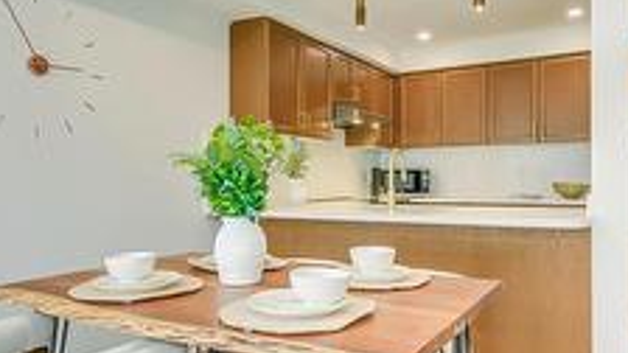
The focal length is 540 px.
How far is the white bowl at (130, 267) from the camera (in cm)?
174.2
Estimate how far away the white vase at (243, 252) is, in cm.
179.6
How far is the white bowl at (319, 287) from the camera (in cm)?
138.6
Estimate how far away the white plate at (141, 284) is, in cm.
173.3
